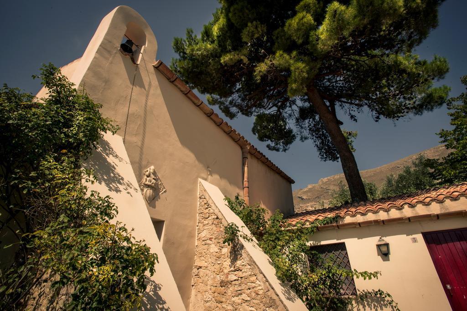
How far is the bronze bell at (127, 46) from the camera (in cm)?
508.2
